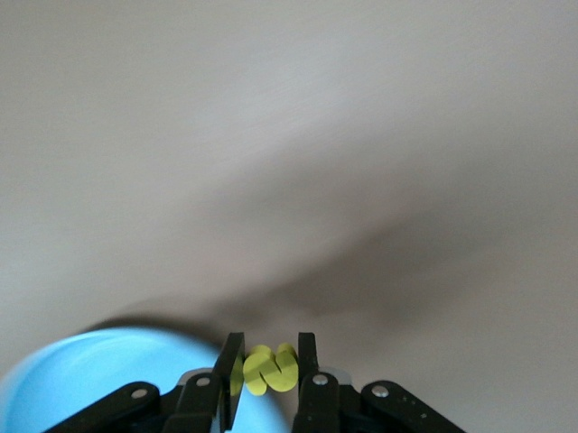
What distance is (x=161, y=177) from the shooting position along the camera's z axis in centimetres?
21.6

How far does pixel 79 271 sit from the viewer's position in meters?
0.232

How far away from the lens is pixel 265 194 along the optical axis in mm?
214

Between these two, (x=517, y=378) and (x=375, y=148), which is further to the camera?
(x=517, y=378)

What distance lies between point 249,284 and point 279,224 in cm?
4.5

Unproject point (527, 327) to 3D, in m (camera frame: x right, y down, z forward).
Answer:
(0.151, 0.068, 0.221)

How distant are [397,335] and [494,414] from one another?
0.089 metres

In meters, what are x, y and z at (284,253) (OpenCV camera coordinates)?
(-0.004, 0.021, 0.221)

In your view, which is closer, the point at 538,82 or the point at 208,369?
the point at 208,369

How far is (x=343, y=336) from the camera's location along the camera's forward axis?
0.230 metres

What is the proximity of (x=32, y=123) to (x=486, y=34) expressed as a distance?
27.0 centimetres

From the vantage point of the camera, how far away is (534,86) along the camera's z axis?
192 mm

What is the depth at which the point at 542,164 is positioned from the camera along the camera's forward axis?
20.0 cm

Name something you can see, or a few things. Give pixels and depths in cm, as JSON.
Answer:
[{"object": "blue plate", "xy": [91, 380], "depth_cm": 24.1}]

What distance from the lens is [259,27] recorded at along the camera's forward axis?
194 millimetres

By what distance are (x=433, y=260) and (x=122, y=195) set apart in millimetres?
198

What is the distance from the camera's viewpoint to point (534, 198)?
0.204 metres

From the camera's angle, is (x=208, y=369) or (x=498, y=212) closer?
(x=208, y=369)
